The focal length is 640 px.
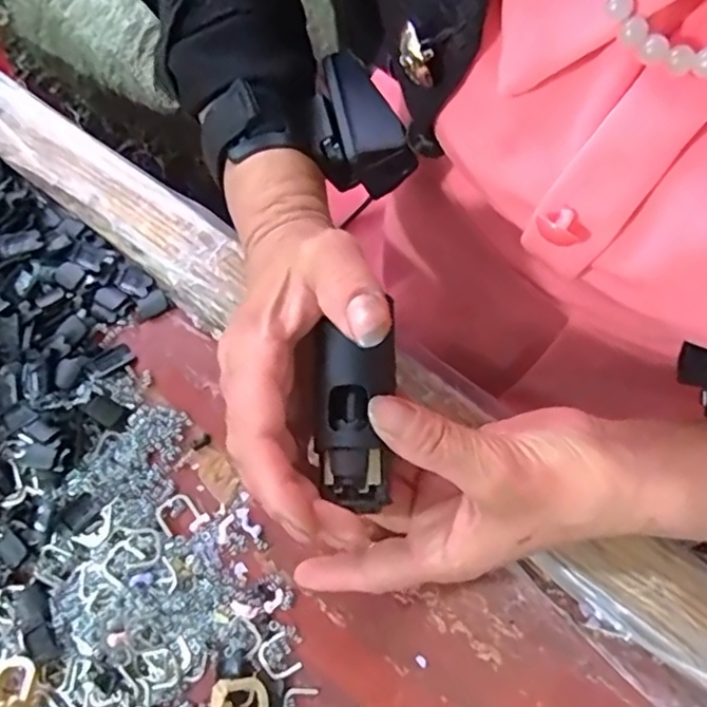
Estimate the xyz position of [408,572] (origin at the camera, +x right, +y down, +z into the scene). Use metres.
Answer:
(0.022, 0.086, 0.245)

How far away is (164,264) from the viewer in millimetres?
347

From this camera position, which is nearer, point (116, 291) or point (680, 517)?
point (680, 517)

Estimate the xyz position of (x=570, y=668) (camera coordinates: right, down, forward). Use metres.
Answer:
(0.099, 0.144, 0.285)

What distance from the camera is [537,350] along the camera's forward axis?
1.151 ft

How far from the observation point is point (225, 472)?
326 mm

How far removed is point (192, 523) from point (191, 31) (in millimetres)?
232

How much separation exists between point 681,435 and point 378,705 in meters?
0.18

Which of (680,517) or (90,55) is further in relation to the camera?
(90,55)

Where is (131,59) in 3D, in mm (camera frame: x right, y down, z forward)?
(-139, -183, 405)

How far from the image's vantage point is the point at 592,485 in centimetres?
22.3

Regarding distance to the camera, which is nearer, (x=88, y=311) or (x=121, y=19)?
(x=88, y=311)

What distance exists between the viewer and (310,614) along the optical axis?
0.983 ft

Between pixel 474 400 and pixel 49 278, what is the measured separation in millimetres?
242

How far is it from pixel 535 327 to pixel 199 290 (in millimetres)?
180

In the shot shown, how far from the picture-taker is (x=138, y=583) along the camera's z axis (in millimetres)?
299

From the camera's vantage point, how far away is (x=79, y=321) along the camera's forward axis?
34.6cm

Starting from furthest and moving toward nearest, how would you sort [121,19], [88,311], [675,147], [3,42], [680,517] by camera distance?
1. [3,42]
2. [121,19]
3. [88,311]
4. [680,517]
5. [675,147]

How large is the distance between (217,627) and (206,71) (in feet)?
0.84

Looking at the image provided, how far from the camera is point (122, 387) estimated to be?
1.108 ft

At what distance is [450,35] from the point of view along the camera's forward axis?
19.6cm

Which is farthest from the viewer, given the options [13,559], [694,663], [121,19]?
[121,19]

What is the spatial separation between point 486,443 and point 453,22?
0.439 ft
